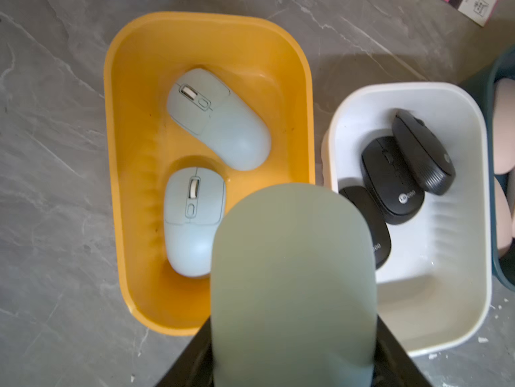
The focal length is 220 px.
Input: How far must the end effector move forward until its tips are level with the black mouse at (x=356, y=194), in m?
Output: About 0.158 meters.
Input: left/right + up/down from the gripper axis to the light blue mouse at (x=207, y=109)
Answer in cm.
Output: Left by 7.6 centimeters, then up by 6.0 centimeters.
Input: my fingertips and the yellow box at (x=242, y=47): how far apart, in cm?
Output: About 21.8 centimeters.
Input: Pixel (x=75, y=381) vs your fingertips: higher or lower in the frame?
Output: Lower.
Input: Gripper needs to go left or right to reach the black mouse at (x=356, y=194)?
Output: Right.
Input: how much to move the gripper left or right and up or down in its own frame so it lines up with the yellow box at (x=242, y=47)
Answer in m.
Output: Left by 0.042 meters, then up by 0.108 meters.
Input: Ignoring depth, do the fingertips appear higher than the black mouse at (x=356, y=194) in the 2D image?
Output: No.
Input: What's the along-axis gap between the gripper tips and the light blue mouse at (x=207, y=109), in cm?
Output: About 15.9 centimeters.
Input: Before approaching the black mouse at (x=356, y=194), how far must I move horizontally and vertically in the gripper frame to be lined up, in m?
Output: Right by 0.075 meters, then down by 0.023 meters.
